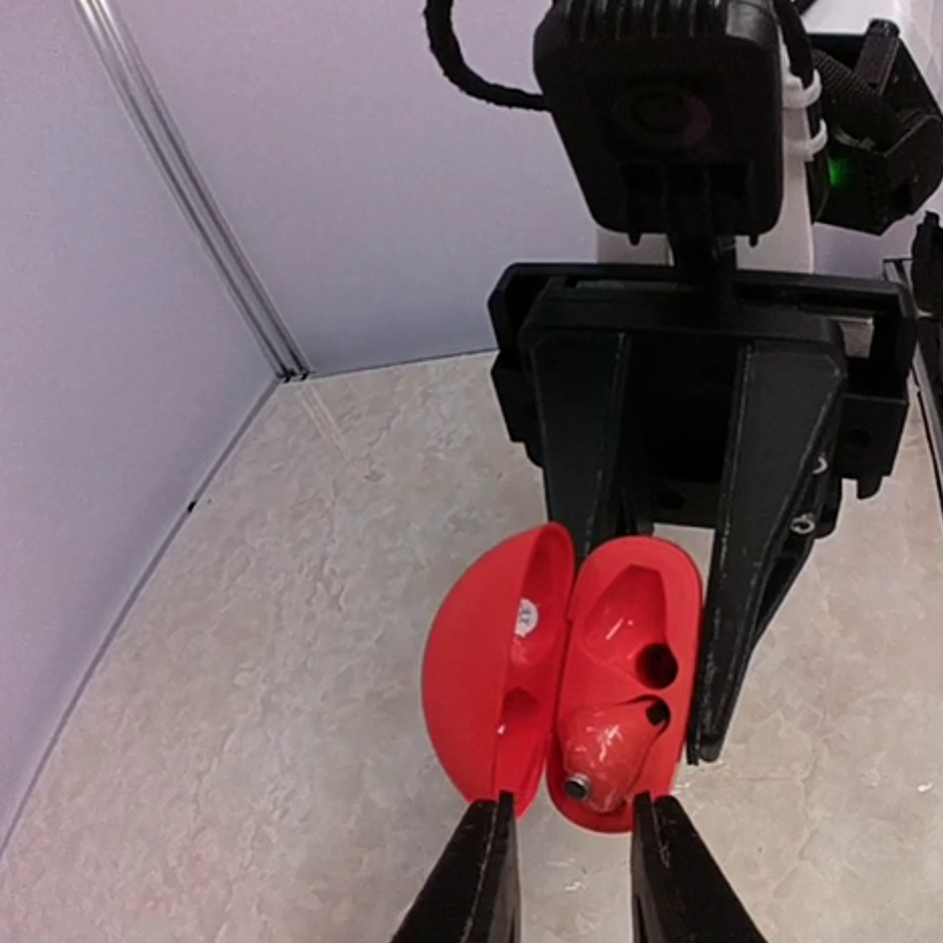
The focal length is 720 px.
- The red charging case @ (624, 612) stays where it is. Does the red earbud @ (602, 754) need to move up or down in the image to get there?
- Up
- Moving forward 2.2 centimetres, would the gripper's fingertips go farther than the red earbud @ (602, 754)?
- Yep
